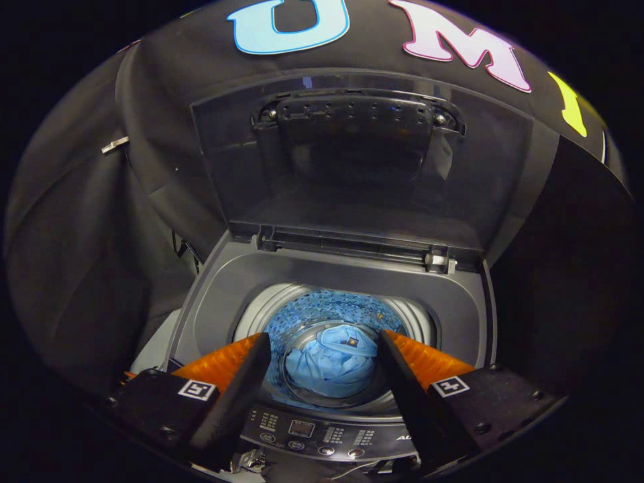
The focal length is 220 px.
**Work out which of the grey top-loading washing machine at (212,302) and point (265,139) is closer to the camera.**
point (265,139)

**How far from point (440,131) is the grey top-loading washing machine at (212,302)? (in m) Roughly is fine.**
0.33 meters

**What is the distance between the camera and point (351,219)? (in m) Roughly is fine.**
0.26 meters

**Less than 0.2 meters from the camera: is that where point (327,210) is?**
no

**Estimate the distance that separates point (186,267) and point (328,260). (in m) Roughly is fine.**
0.97 meters

**What's the as-the-crow-flies distance from point (351,219) to point (327,210)? (in m) Roughly is fine.**
0.03 meters

**Which sits closer to the camera, point (292,172) or point (186,267), in this frame?**
point (292,172)

**Now find how far point (265,139) is from point (292,172). (in m) Roughly is fine.**
0.05 meters

